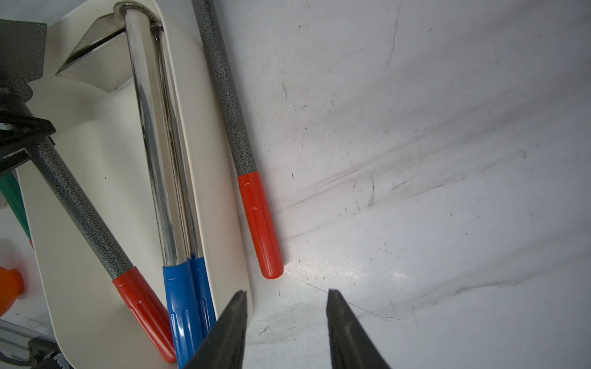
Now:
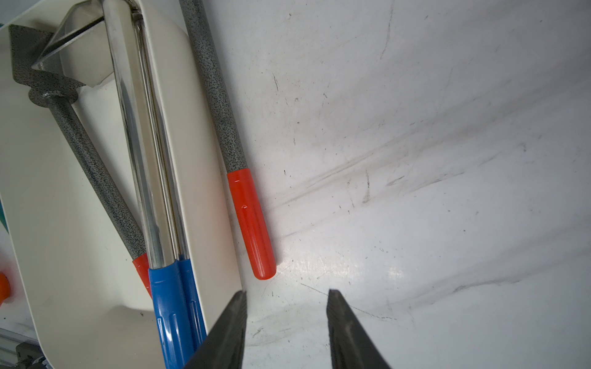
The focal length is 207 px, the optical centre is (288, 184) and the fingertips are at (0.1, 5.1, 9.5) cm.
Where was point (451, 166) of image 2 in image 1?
[453, 171]
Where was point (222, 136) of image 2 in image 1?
[233, 141]
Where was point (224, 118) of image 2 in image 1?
[236, 124]
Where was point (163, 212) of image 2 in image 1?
[176, 212]
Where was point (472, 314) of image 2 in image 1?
[474, 315]
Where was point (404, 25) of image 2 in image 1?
[408, 37]
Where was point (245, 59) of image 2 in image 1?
[256, 68]
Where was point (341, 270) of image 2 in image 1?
[346, 270]
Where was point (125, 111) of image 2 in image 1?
[143, 116]
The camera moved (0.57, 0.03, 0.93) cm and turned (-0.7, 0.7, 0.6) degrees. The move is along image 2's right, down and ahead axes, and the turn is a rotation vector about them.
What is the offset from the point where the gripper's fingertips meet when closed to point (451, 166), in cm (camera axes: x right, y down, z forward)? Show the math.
Match in image 1: (453, 171)
Lens distortion: small
With the camera's turn undone = (453, 171) rotated by (0.7, -0.7, -0.6) degrees = (449, 167)
Parallax in x = 449 - 451 = -2 px, too small to triangulate
Depth ≈ 17.9 cm
Right of the camera = (x - centre x) * depth / focal length = (451 - 288) * 17.9 / 207 = 14.1 cm
Down from the camera = (y - centre y) * depth / focal length = (166 - 184) * 17.9 / 207 = -1.6 cm
Offset = (right, down, depth) - fingertips = (14.1, -1.6, 17.9) - (0.1, 5.1, 9.5) = (14.0, -6.7, 8.4) cm
Would closing now pinch that exact spot? no
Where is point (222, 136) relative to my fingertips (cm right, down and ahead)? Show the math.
Match in image 1: (233, 141)
Lens distortion: small
With the camera's turn undone = (233, 141) rotated by (0.7, -0.7, -0.6) degrees = (230, 139)
Parallax in x = 230 - 222 = 8 px, too small to triangulate
Depth ≈ 20.7 cm
Right of the camera ≈ -6.6 cm
Down from the camera ≈ -4.4 cm
Offset = (right, down, depth) - fingertips = (-6.6, -4.4, 20.7) - (0.1, 5.1, 9.5) = (-6.7, -9.5, 11.2) cm
Would closing now pinch that exact spot? no
